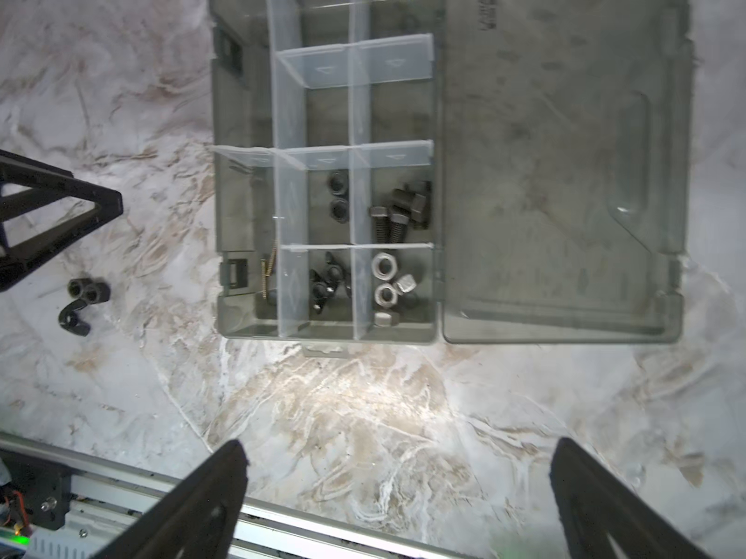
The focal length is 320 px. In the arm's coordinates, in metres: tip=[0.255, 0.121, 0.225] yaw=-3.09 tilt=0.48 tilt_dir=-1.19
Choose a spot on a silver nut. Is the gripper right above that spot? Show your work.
Silver nut: pixel (404, 284)
Going straight down, the gripper lands at: (431, 341)
Gap right in the picture: about -0.025 m
Gap up in the picture: about 0.042 m
Picture right, in the arm's axes = (cos(yaw), sin(yaw)) = (cos(-3.09), sin(-3.09)) = (-0.999, -0.052)
Picture up, in the arm's axes = (-sin(yaw), cos(yaw)) = (0.052, -0.999)
Move = gap right * picture right + gap up * picture up = -0.025 * (-0.999, -0.052) + 0.042 * (0.052, -0.999) = (0.027, -0.041) m
Goal = tip + move = (0.255, 0.121) + (0.027, -0.041) = (0.282, 0.080) m
Length of the move = sqrt(0.027^2 + (-0.041)^2) = 0.049 m
Lined up (within 0.02 m)? 0.049 >= 0.02, so no
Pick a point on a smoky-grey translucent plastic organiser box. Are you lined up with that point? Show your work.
Smoky-grey translucent plastic organiser box: pixel (542, 126)
Going straight down, the gripper lands at: (431, 341)
Gap right in the picture: about 0.096 m
Gap up in the picture: about 0.173 m
Picture right, in the arm's axes = (cos(yaw), sin(yaw)) = (cos(-3.09), sin(-3.09)) = (-0.999, -0.052)
Picture up, in the arm's axes = (-sin(yaw), cos(yaw)) = (0.052, -0.999)
Move = gap right * picture right + gap up * picture up = 0.096 * (-0.999, -0.052) + 0.173 * (0.052, -0.999) = (-0.087, -0.178) m
Goal = tip + move = (0.255, 0.121) + (-0.087, -0.178) = (0.168, -0.057) m
Length of the move = sqrt((-0.087)^2 + (-0.178)^2) = 0.198 m
Lined up (within 0.02 m)? 0.198 >= 0.02, so no
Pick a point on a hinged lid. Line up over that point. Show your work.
Hinged lid: pixel (569, 76)
Going straight down, the gripper lands at: (431, 341)
Gap right in the picture: about 0.118 m
Gap up in the picture: about 0.212 m
Picture right, in the arm's axes = (cos(yaw), sin(yaw)) = (cos(-3.09), sin(-3.09)) = (-0.999, -0.052)
Picture up, in the arm's axes = (-sin(yaw), cos(yaw)) = (0.052, -0.999)
Move = gap right * picture right + gap up * picture up = 0.118 * (-0.999, -0.052) + 0.212 * (0.052, -0.999) = (-0.107, -0.218) m
Goal = tip + move = (0.255, 0.121) + (-0.107, -0.218) = (0.148, -0.097) m
Length of the move = sqrt((-0.107)^2 + (-0.218)^2) = 0.243 m
Lined up before the move (within 0.02 m)? 0.243 >= 0.02, so no
